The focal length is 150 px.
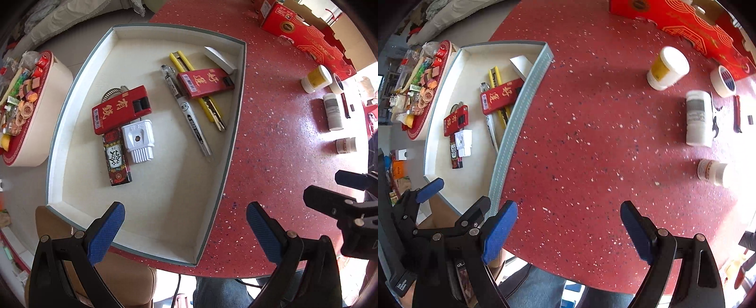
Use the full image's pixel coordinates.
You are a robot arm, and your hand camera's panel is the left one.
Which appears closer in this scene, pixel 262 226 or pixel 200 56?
pixel 262 226

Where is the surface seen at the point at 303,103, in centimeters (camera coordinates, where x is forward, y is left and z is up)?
(17.2, -20.3, 10.0)

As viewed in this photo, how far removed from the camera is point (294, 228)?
0.167 m

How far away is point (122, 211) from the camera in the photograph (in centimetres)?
10.2

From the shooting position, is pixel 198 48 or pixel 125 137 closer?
pixel 125 137

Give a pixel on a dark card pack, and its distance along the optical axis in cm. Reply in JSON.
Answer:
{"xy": [116, 158], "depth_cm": 14.4}

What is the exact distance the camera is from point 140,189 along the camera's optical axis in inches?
6.18

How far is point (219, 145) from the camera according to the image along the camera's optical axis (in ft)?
0.528

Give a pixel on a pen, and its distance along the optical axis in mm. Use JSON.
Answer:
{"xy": [189, 113], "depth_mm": 151}

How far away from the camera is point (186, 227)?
0.158 meters

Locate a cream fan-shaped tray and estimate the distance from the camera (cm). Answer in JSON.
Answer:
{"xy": [151, 232], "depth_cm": 15.7}

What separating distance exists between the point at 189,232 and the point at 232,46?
10.00 inches

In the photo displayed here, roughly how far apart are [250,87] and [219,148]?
0.104m

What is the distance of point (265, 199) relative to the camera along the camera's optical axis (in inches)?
6.58

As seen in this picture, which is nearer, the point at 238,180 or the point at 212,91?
the point at 212,91

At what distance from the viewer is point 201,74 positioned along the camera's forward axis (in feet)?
0.466

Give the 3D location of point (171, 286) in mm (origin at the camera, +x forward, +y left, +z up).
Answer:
(283, 36, -333)

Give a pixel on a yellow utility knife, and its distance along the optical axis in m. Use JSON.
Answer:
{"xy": [207, 106], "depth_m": 0.156}

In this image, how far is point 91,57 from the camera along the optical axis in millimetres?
132

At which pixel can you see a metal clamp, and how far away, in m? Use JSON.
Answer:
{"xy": [111, 93], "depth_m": 0.147}

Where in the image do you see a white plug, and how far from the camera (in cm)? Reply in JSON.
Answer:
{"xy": [139, 140], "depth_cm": 14.0}

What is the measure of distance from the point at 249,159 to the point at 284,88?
0.461ft

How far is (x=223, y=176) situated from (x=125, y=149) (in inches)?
4.24
